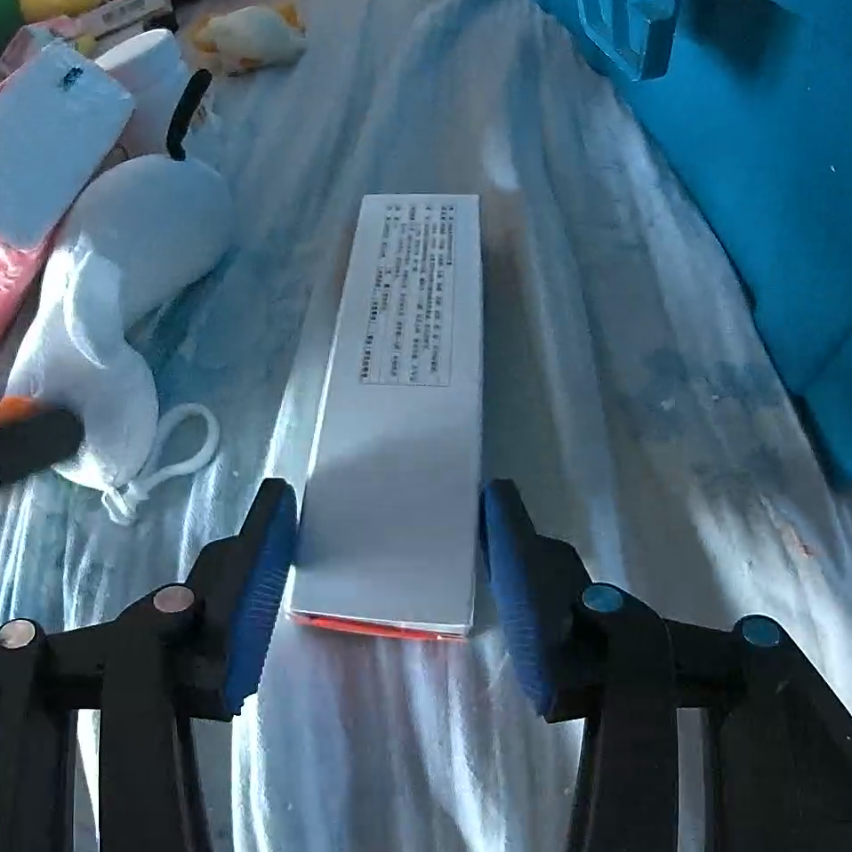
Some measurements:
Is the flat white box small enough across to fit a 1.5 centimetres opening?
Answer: No
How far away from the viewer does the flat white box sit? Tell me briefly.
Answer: Estimated at 13.1 centimetres.
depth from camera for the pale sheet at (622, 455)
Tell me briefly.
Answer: Approximately 13.4 centimetres.
